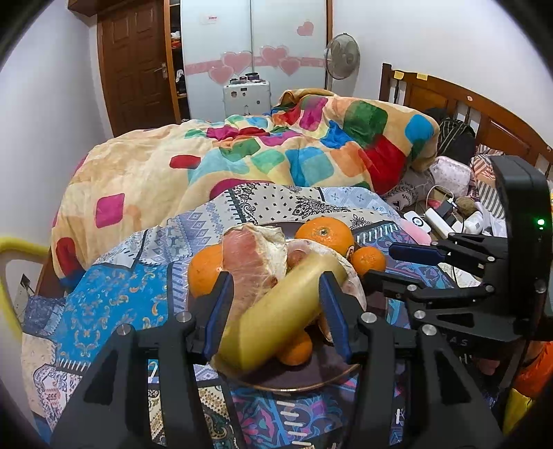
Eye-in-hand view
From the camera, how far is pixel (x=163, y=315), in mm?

Looks like 190mm.

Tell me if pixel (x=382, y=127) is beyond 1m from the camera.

No.

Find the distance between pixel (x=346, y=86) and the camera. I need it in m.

1.650m, roughly.

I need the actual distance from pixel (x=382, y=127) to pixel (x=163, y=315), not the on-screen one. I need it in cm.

They're about 66.2cm apart.

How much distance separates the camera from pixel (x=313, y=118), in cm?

That's 75.4cm.

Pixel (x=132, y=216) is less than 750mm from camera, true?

Yes.

